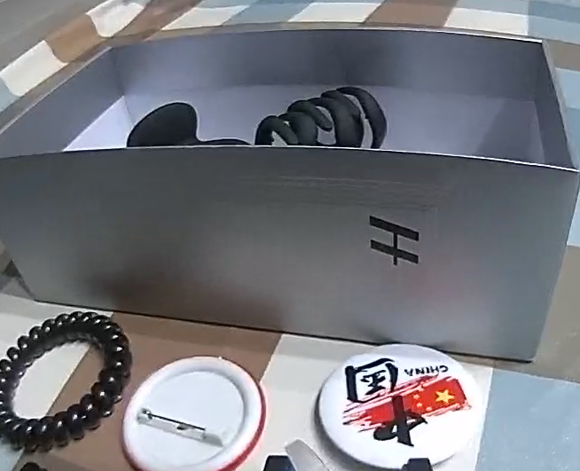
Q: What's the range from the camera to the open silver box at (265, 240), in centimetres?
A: 14.4
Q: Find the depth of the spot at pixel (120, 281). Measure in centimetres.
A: 17.3
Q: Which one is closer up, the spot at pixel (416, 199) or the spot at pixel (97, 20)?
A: spot at pixel (416, 199)
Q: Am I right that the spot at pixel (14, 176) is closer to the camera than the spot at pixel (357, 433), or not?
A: No.
